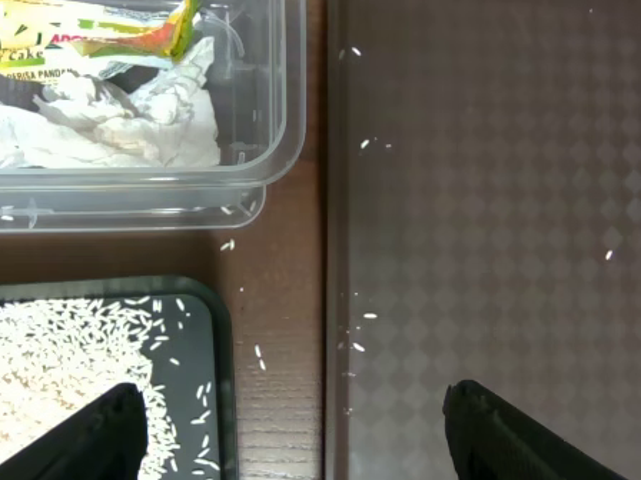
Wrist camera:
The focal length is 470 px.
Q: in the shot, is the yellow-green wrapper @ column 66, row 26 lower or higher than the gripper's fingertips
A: higher
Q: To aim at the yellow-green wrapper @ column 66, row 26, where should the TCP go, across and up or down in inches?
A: 4.5 left, 2.7 up
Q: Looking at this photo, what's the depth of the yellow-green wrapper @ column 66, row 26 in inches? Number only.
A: 9.2
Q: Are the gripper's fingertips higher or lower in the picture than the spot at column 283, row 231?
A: lower
